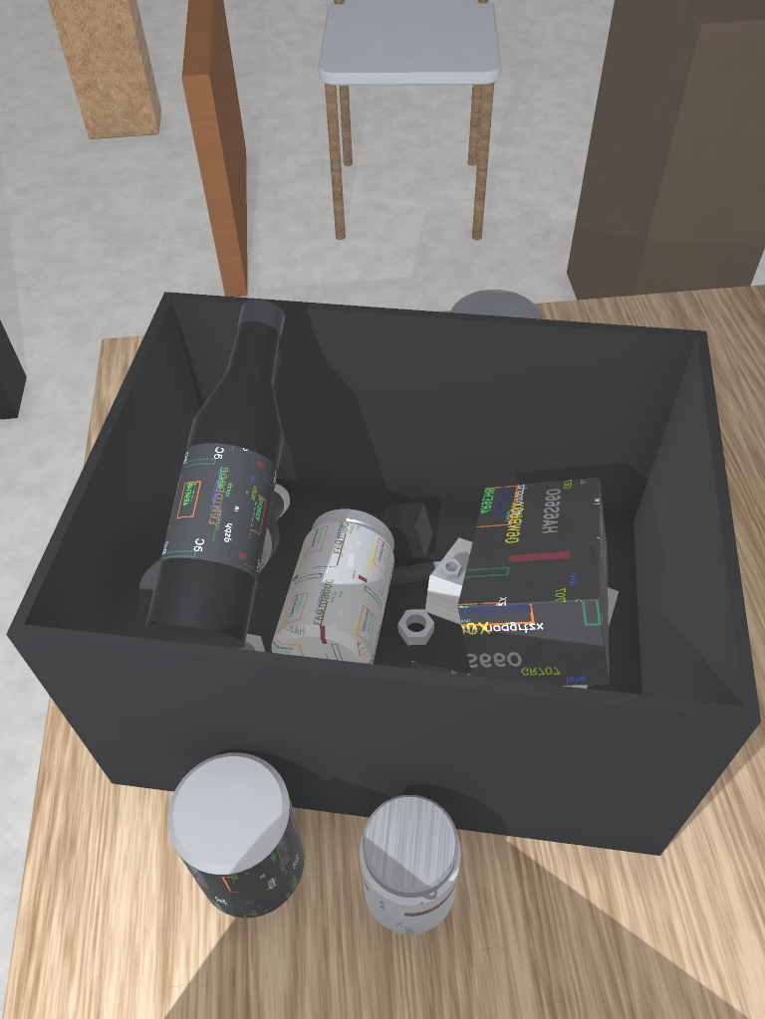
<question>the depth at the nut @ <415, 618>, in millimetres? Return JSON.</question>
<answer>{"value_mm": 721}</answer>
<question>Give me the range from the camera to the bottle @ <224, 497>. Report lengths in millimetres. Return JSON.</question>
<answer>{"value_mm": 525}</answer>
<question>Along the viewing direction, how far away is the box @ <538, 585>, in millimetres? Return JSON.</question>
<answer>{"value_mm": 543}</answer>
